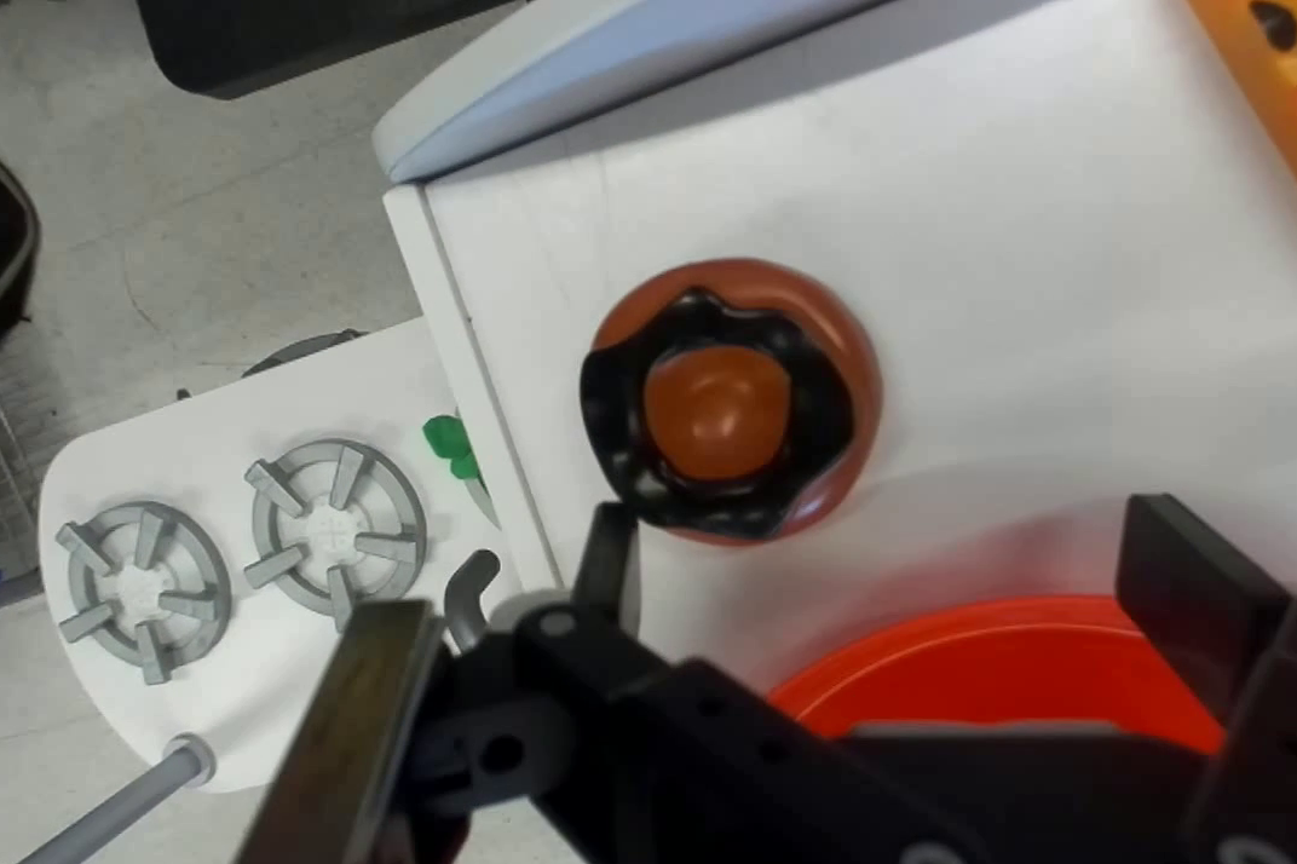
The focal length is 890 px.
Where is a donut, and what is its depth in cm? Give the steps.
Location: (732, 399)
Opposite edges: (581, 401), (881, 401)
Apparent size = 881 - 581 = 300 px
True size ≈ 6.0 cm
Distance from the camera = focal length * true size / apparent size = 890 * 6.0 / 300 = 17.8 cm
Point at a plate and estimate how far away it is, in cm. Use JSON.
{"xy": [991, 679], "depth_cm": 19.3}
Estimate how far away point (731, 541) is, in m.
0.181
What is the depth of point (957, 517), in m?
0.197
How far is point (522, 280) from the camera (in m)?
0.206
